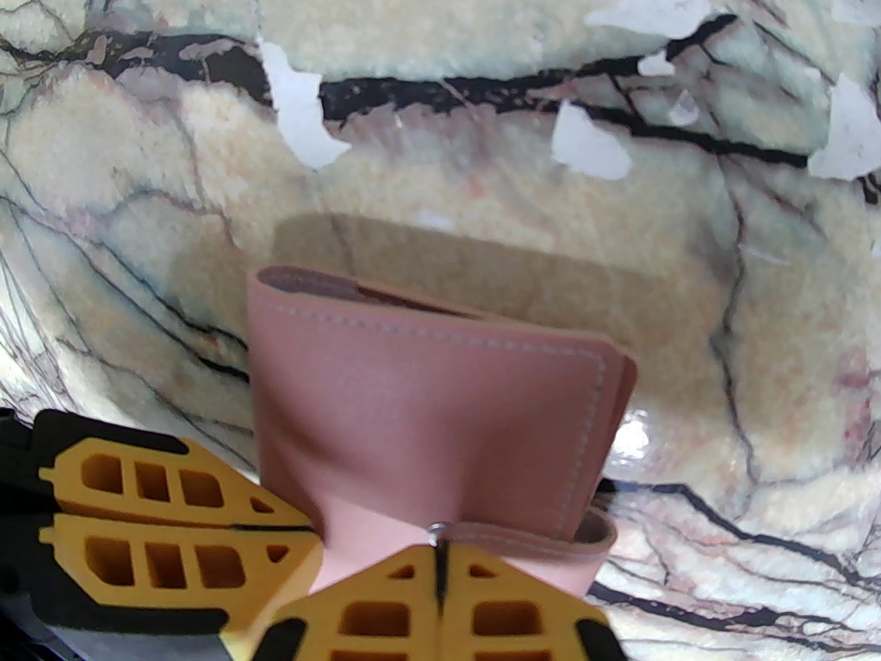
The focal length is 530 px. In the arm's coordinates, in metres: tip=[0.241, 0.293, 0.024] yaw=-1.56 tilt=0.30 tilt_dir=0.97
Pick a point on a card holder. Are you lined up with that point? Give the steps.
Card holder: pixel (431, 409)
Where the gripper would land: (463, 505)
Offset right in the image ≈ -0.007 m
Offset up in the image ≈ 0.022 m
Image right, in the arm's axes = (cos(yaw), sin(yaw)) = (cos(-1.56), sin(-1.56)) = (0.011, -1.000)
Image up, in the arm's axes = (-sin(yaw), cos(yaw)) = (1.000, 0.011)
Move = offset right × image right + offset up × image up = -0.007 × (0.011, -1.000) + 0.022 × (1.000, 0.011) = (0.022, 0.007) m
Goal = tip + move = (0.241, 0.293) + (0.022, 0.007) = (0.263, 0.300) m
Length of the move = √(0.022² + 0.007²) = 0.023 m
Lined up (within 0.02 m)? 0.023 ≥ 0.02, so no
